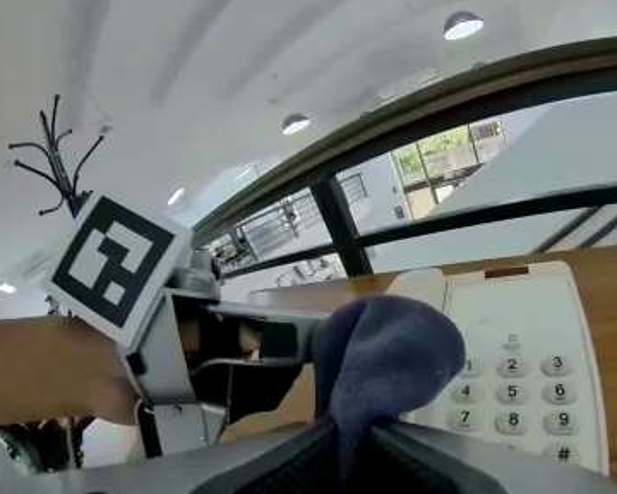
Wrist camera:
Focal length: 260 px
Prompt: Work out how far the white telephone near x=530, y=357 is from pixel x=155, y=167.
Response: 27.3ft.

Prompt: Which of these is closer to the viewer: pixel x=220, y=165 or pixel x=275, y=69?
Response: Pixel x=275, y=69.

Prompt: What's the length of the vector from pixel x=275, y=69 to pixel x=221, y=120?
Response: 6.1ft.

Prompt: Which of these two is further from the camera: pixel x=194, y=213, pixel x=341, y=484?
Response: Pixel x=194, y=213.

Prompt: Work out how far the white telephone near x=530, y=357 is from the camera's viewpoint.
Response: 0.4ft.

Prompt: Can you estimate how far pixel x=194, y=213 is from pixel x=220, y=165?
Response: 8.1ft.

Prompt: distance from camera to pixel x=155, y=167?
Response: 22.4ft.

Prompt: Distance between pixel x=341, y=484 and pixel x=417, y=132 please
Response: 1.6ft.

